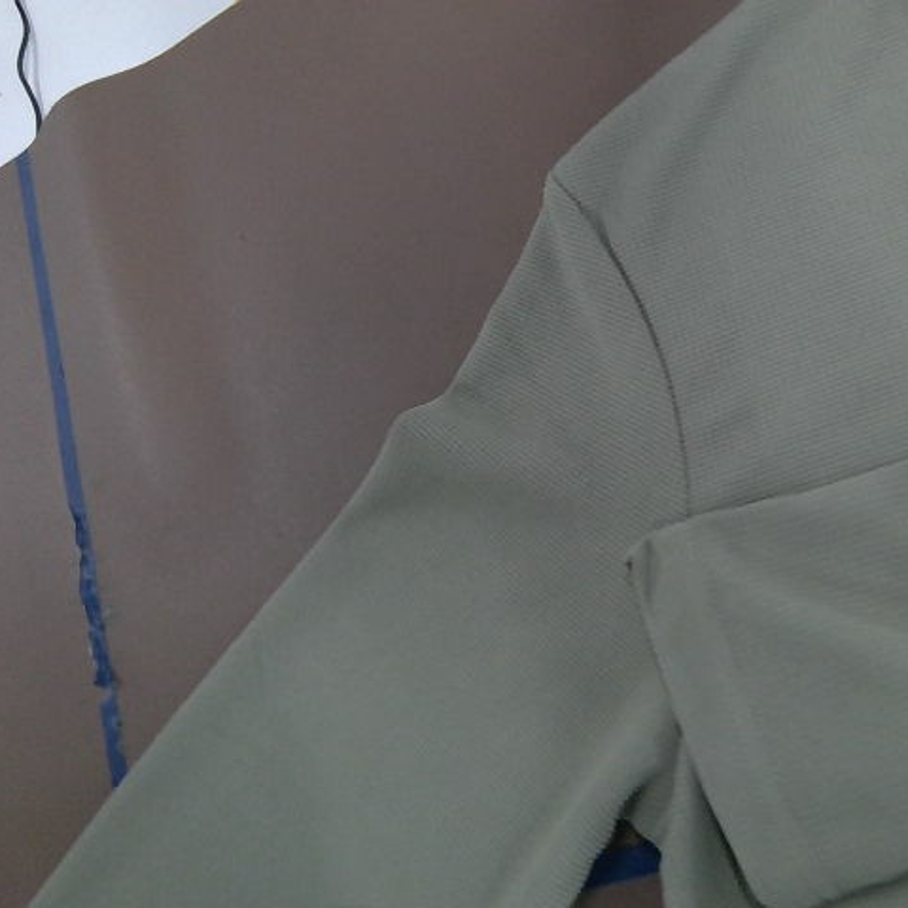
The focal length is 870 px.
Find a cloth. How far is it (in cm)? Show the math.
Pixel: (761, 553)
Endpoints: (601, 122), (601, 848)
Size in the image = 848 - 122 = 726 px
Real size ~ 25.5 cm
Distance = focal length * real size / size in the image = 870 * 25.5 / 726 = 30.6 cm
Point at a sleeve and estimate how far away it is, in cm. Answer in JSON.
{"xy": [434, 723], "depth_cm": 31.9}
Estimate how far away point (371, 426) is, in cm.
34.9
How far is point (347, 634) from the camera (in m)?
0.339
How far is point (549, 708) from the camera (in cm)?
30.2
